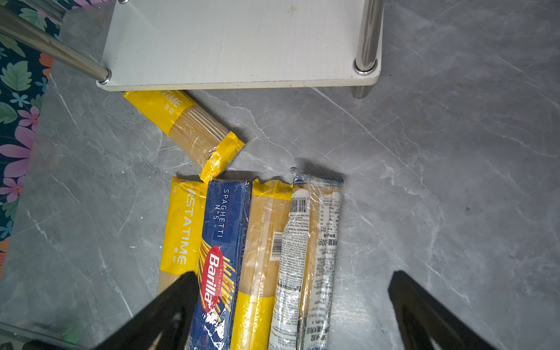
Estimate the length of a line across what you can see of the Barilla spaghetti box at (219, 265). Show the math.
Physical size ≈ 6.7 cm
Opposite edges: (198, 262), (240, 268)
Apparent size = √((240 - 198)² + (268 - 262)²) = 42 px
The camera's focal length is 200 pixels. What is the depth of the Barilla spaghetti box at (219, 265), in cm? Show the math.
Distance from the camera = focal length · physical size / apparent size = 200 · 6.7 / 42 = 31.9 cm
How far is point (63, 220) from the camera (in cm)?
42.0
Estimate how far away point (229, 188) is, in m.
0.31
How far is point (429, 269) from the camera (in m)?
0.26
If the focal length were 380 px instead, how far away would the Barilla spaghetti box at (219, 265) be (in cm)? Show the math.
Distance from the camera = focal length · physical size / apparent size = 380 · 6.7 / 42 = 60.6 cm
